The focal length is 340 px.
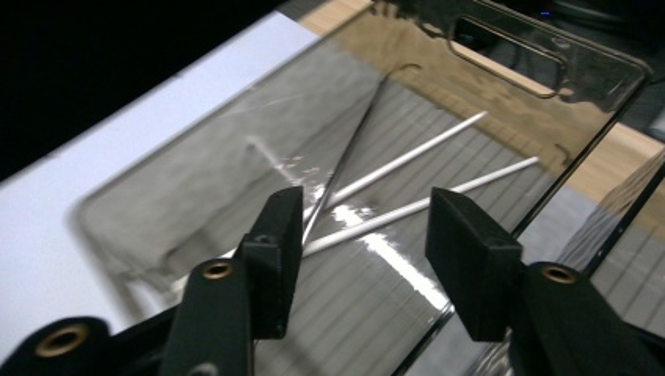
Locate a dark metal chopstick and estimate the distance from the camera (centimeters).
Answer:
(344, 162), 24.9 centimeters

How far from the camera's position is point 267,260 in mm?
72

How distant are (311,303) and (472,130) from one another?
168mm

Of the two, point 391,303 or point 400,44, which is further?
point 400,44

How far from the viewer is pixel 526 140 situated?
240 millimetres

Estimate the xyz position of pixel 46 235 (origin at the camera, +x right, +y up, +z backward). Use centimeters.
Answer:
(-20.8, -3.5, -24.6)

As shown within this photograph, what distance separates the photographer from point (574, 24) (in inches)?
49.59

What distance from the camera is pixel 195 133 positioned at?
18.5cm

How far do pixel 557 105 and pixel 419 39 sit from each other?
0.369 feet

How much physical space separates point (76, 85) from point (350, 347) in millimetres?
316

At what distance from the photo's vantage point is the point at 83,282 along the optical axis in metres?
0.224

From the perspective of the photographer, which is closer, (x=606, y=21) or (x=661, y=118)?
(x=661, y=118)

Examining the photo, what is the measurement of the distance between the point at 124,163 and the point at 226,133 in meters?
0.127

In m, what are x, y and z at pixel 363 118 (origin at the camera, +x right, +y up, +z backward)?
(0.024, 0.055, -0.269)

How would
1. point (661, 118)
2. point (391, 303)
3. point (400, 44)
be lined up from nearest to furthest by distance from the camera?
point (391, 303)
point (400, 44)
point (661, 118)

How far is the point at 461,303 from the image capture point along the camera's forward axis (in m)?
0.081

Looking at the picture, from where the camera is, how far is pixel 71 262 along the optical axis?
0.233 m

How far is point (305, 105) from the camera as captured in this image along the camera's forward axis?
23.8cm
